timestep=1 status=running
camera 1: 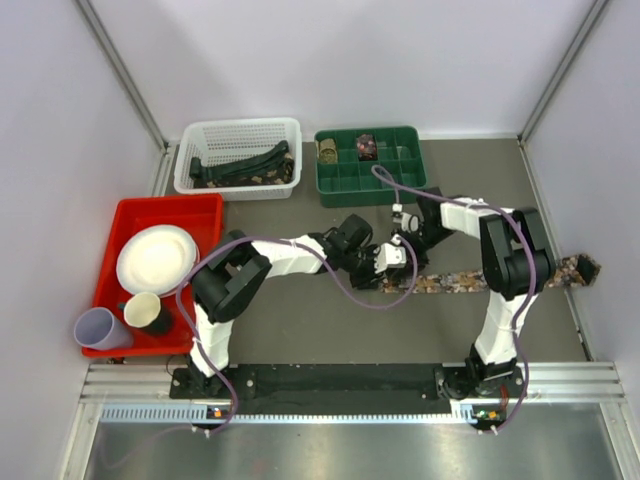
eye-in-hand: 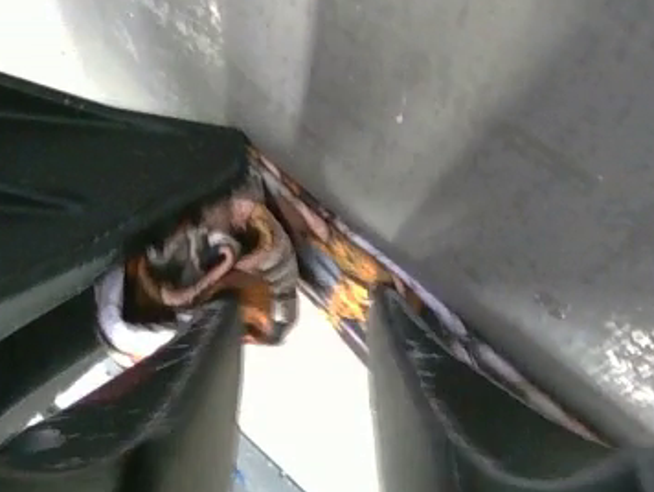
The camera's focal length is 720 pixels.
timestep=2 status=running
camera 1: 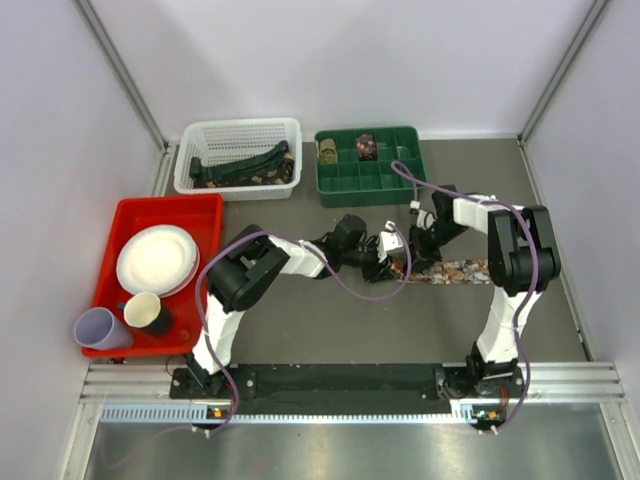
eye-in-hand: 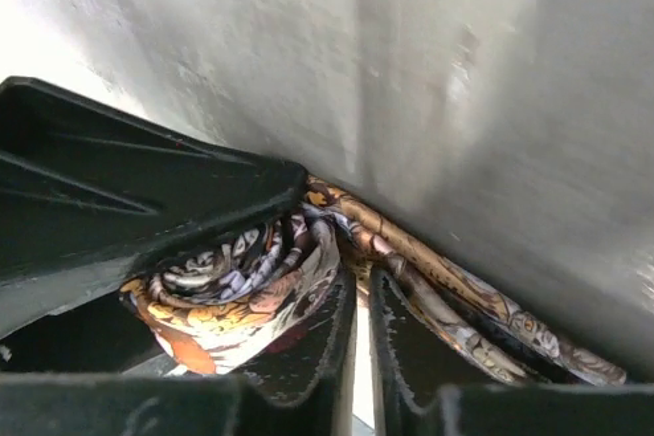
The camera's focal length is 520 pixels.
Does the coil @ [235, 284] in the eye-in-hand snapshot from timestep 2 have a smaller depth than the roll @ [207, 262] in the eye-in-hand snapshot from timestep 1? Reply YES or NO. YES
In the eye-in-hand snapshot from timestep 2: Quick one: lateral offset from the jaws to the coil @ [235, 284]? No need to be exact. left 31 mm
